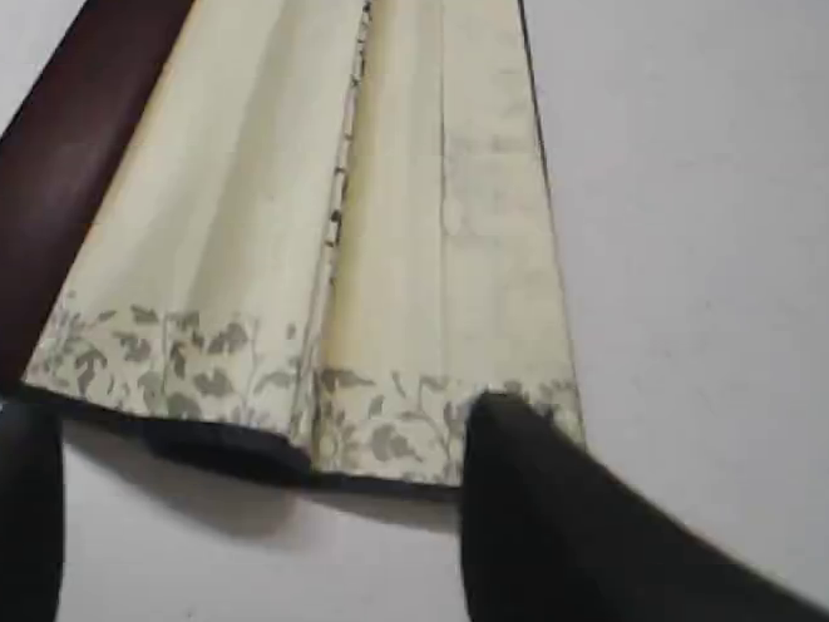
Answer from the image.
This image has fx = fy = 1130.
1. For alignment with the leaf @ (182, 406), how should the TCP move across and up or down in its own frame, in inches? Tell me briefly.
Go 0.5 inches to the left and 1.6 inches down.
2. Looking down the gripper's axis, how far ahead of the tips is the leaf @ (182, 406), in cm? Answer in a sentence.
The axial distance from the jaws to the leaf @ (182, 406) is 8.5 centimeters.
